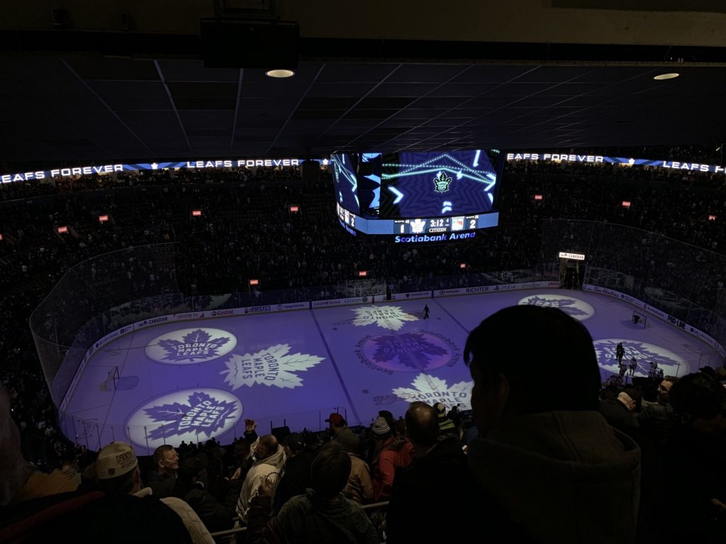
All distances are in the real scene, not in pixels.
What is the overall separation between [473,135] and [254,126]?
5025 mm

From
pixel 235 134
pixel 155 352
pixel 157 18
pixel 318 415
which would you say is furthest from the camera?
pixel 155 352

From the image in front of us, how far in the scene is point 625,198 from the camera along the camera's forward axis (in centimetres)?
3641

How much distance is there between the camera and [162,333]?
21062 millimetres

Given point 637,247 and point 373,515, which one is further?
point 637,247

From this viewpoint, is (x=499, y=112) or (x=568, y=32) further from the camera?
(x=499, y=112)

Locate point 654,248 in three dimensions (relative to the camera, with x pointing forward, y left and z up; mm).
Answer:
(22562, -14039, 1129)

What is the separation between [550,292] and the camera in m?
26.6

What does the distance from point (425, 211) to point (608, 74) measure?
12.8 metres

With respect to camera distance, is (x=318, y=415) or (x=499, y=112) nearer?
(x=499, y=112)

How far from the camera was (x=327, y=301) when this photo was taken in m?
24.8

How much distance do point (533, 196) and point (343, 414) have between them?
1202 inches

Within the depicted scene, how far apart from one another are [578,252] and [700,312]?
303 inches

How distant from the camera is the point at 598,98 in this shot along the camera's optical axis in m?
6.06

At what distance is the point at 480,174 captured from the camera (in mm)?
17984

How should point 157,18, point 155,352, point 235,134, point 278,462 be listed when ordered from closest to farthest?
1. point 157,18
2. point 278,462
3. point 235,134
4. point 155,352

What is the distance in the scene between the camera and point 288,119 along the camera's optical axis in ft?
21.6

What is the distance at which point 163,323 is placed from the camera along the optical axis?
73.0 ft

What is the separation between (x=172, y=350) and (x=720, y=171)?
36.7 m

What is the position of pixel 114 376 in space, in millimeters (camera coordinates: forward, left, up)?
(16938, 8999, -3774)

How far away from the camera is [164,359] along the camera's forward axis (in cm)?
1836

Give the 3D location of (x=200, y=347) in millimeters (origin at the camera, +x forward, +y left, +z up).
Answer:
(19625, 6797, -3153)

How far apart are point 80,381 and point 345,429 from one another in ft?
48.7
